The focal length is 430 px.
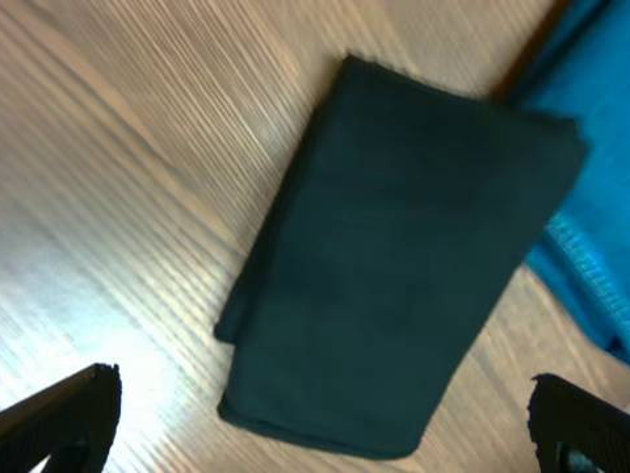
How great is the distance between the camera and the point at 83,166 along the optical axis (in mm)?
247

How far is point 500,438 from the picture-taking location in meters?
0.337

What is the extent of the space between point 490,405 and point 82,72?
36.0 cm

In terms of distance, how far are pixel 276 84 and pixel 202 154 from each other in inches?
2.40

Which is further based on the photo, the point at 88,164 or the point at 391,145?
the point at 88,164

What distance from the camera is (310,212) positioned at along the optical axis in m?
0.233

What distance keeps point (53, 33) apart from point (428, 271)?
242mm

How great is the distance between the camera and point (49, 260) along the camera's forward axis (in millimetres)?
253

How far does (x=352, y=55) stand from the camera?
9.16 inches

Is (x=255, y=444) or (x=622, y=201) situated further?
(x=255, y=444)

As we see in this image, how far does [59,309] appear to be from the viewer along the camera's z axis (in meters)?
0.259

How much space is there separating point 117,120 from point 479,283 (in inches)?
8.89

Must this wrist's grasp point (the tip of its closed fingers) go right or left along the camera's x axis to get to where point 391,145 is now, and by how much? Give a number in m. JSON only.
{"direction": "right", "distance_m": 0.039}

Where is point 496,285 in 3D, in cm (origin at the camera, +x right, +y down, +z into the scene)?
(10.3, 2.8, 23.9)

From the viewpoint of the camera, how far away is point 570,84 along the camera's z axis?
23.8 cm

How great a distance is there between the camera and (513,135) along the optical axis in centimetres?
20.8

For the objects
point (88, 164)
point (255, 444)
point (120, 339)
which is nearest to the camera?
point (88, 164)

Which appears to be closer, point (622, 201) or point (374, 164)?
point (374, 164)

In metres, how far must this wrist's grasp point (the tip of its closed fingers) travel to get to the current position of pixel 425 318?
0.162

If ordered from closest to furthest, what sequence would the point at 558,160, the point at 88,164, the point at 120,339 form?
1. the point at 558,160
2. the point at 88,164
3. the point at 120,339

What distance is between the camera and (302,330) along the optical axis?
241 mm

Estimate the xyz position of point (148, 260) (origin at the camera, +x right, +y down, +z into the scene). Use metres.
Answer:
(-0.102, 0.015, 0.263)

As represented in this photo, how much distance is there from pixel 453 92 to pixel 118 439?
0.295 meters

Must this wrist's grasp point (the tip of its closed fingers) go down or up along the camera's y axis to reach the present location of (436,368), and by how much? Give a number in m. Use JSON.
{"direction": "down", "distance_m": 0.046}

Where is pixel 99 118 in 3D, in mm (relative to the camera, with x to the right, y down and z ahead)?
(-123, -67, 244)

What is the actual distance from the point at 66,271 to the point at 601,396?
1.367 ft

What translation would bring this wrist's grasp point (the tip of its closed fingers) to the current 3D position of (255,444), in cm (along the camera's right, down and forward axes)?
(-4.3, 11.2, 20.4)
